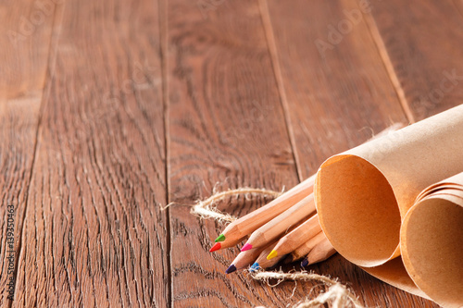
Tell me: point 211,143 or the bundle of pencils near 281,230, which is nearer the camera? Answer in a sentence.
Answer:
The nearer to the camera, of point 211,143 and the bundle of pencils near 281,230, is the bundle of pencils near 281,230.
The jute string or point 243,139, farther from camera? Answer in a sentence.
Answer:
Of the jute string and point 243,139, the one with the larger depth is point 243,139.
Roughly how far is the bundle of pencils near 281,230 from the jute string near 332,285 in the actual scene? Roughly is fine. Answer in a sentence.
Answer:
The estimated distance from the jute string near 332,285 to the bundle of pencils near 281,230 is 3cm.
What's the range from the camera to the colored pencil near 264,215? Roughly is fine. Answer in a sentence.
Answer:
The distance between the lens and the colored pencil near 264,215 is 37cm.
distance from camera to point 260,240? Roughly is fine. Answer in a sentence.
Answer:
The distance between the lens and point 260,240 is 36cm.
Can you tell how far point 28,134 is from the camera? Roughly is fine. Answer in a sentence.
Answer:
As far as I can tell, point 28,134 is 48cm from the camera.
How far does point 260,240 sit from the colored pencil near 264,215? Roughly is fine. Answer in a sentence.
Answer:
Measured in 3D, the distance from the colored pencil near 264,215 to point 260,240 is 2cm.
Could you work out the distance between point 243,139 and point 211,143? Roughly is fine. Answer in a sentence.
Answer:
Point 211,143 lies at a distance from point 243,139 of about 2cm.
